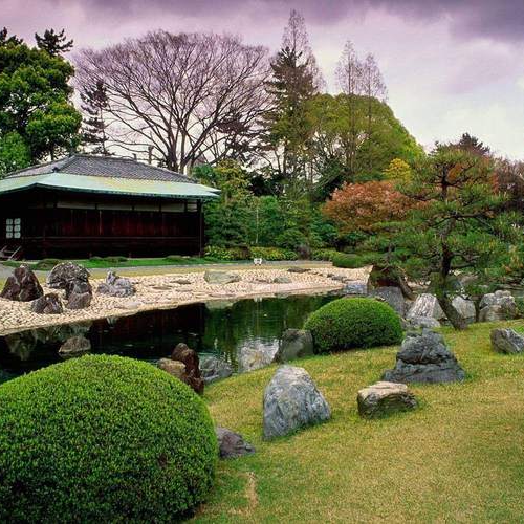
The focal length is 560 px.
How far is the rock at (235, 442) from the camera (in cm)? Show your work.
Endpoints: (218, 448), (254, 448)
Real size ≈ 28.9 cm
Size in pixels = 254 - 218 = 36 px
Distance = focal length * real size / size in pixels = 560 * 28.9 / 36 = 449.6 cm
